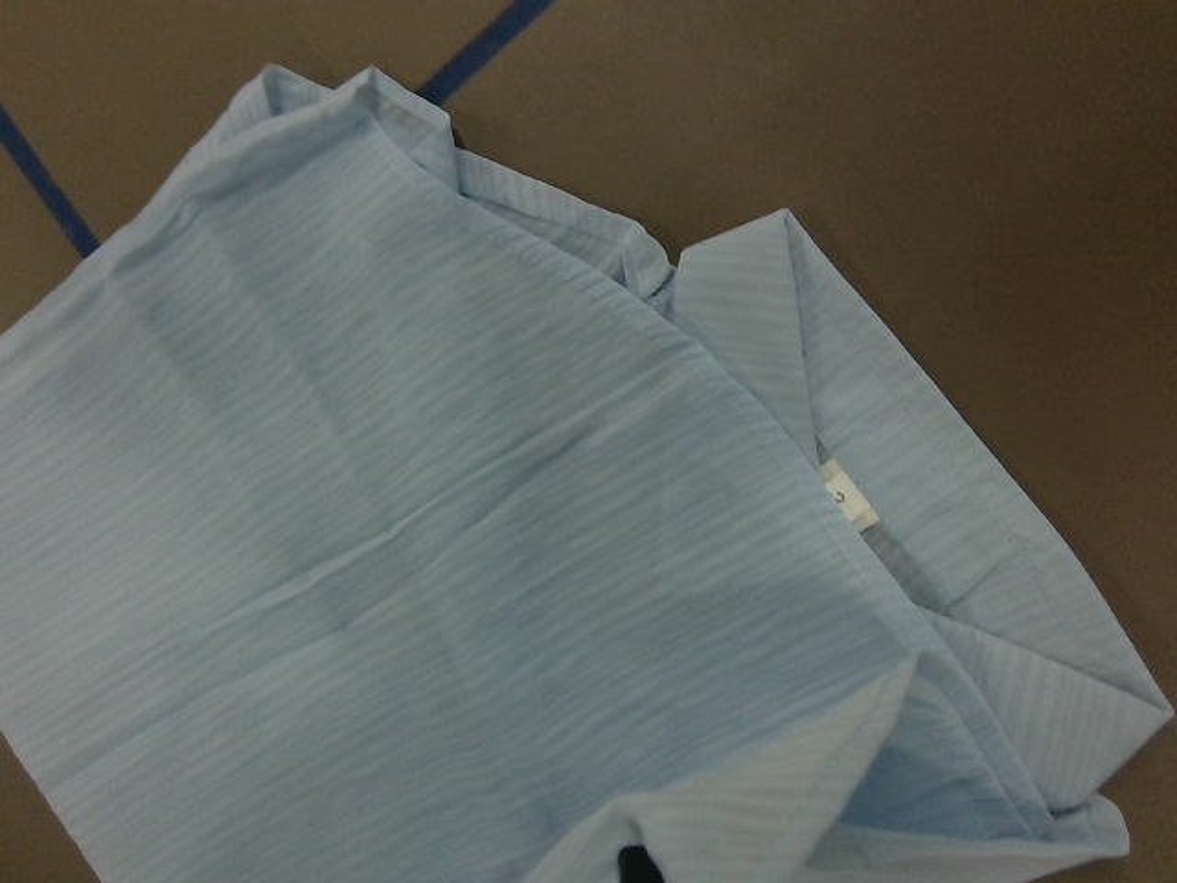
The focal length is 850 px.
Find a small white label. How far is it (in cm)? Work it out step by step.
Pixel: (856, 506)
Endpoints: (823, 464), (869, 525)
Size in the image = √((869 - 823)² + (525 - 464)²) = 76 px
Physical size ≈ 2.6 cm
Distance from the camera = focal length · physical size / size in the image = 850 · 2.6 / 76 = 29.1 cm
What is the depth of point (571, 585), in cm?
31.2
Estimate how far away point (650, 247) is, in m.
0.297
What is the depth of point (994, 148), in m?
0.275
